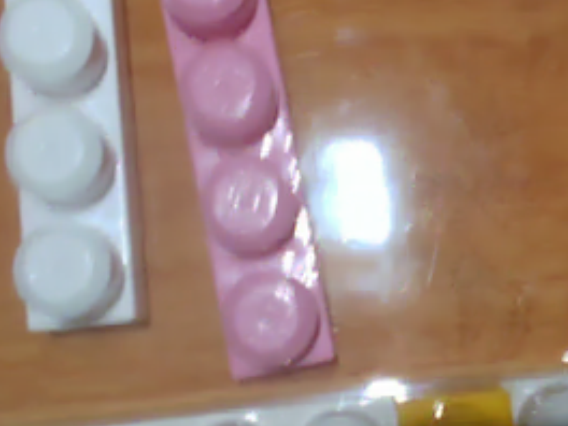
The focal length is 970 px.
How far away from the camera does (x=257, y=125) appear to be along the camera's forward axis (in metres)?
0.275

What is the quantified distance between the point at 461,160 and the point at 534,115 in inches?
1.06

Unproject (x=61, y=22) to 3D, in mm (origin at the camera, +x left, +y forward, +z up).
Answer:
(61, 278, 52)

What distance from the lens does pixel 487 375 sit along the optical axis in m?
0.295

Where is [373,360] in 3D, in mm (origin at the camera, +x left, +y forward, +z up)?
(-28, 298, -46)

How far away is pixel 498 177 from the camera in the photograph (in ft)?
0.982

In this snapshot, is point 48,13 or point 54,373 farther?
point 54,373

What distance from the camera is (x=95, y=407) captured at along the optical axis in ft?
1.000

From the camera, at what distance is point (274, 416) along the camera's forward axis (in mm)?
272

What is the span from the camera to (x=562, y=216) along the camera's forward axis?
0.973 feet

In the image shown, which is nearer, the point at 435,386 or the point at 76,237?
the point at 76,237

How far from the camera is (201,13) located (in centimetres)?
27.5

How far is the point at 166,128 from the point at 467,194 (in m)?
0.097

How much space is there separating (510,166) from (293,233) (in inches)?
2.87

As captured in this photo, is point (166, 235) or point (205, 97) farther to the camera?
point (166, 235)

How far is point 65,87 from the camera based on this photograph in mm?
284

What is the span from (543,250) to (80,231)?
5.44 inches

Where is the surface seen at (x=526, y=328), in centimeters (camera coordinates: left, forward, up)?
(-7.5, 29.5, -3.6)

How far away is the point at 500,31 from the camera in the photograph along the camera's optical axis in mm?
304

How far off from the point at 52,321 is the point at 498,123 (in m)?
0.147

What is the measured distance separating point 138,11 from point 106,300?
95 millimetres
